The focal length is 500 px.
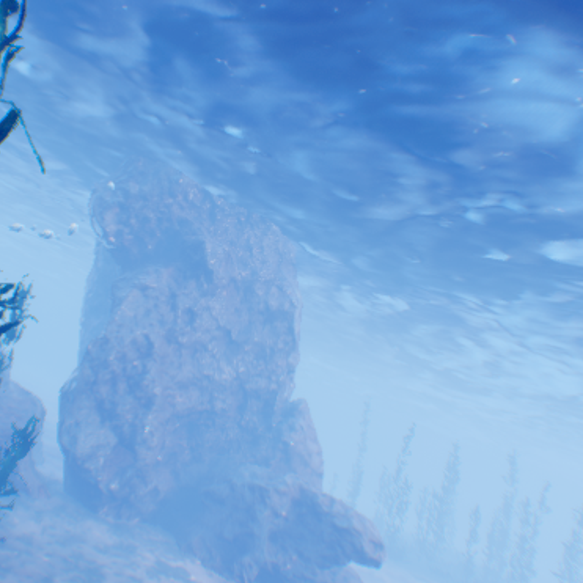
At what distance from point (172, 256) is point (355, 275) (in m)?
10.1

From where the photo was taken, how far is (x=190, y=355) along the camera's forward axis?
755 inches

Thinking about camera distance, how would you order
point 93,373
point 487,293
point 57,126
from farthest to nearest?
point 487,293
point 57,126
point 93,373

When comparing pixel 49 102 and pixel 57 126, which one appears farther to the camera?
pixel 57 126

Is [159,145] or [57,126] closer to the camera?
[159,145]

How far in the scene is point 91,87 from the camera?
15824mm

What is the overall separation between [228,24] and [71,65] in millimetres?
6765

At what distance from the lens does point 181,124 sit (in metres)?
16.5

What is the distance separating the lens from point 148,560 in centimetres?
1450

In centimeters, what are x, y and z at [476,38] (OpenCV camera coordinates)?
(356, -497, 987)

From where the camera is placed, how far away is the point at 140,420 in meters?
17.1

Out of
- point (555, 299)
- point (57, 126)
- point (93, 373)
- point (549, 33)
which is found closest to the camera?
point (549, 33)

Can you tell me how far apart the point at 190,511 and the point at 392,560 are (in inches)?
645

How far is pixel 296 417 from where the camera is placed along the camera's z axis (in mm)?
21807

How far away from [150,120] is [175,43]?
490cm

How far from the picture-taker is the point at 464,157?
13806 mm

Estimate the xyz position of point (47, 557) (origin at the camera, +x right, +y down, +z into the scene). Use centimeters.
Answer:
(-584, 625, 1200)

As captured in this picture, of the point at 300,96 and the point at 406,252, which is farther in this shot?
the point at 406,252

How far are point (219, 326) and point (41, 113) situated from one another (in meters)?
11.4

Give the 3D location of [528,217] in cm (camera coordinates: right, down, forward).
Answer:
(694, -230, 1584)

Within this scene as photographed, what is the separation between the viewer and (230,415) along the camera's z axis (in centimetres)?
2035

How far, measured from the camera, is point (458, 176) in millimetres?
14780

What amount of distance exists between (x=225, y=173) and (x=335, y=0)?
33.3 ft
